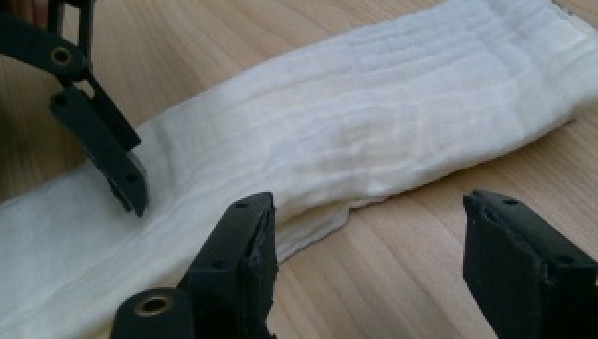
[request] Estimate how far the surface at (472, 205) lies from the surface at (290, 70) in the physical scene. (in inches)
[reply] 3.3 inches
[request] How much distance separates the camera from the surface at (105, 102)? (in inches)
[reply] 5.6 inches
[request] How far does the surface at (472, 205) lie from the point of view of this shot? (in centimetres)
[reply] 9.2 centimetres
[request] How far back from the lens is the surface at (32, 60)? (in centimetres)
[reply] 12.2 centimetres
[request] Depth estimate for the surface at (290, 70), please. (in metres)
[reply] 0.151 metres
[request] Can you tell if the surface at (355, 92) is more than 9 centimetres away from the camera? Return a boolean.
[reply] True
